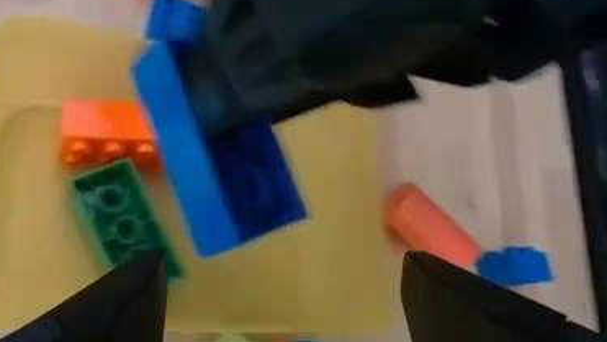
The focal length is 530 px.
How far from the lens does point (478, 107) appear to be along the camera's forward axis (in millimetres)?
443

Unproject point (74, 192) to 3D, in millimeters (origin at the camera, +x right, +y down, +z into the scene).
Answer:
(-105, 10, 230)

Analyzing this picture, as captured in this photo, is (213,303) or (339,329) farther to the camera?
(339,329)

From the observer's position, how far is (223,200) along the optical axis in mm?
145

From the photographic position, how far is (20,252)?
0.760 ft

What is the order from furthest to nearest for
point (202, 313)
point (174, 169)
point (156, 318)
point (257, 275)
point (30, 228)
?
point (257, 275)
point (202, 313)
point (30, 228)
point (174, 169)
point (156, 318)

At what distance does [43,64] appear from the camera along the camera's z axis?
22.0 centimetres

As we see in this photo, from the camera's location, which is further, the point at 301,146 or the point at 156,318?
the point at 301,146

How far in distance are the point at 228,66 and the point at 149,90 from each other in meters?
0.03

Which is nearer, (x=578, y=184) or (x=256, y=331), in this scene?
(x=256, y=331)

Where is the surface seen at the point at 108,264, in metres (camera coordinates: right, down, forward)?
(-0.089, 0.043, 0.231)

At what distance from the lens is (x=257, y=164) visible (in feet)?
0.53

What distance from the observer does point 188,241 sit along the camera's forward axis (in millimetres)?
277

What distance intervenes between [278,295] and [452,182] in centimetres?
16.9

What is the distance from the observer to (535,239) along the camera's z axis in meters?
0.43

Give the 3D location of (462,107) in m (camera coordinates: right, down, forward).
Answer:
(0.120, -0.049, 0.432)

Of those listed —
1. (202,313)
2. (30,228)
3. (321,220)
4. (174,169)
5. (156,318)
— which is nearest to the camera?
(156,318)

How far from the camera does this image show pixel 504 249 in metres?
0.37

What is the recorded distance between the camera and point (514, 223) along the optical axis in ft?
1.38

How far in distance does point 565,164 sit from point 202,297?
347 millimetres

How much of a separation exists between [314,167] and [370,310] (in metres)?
0.09

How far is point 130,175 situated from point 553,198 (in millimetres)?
350

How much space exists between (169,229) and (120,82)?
0.08 metres
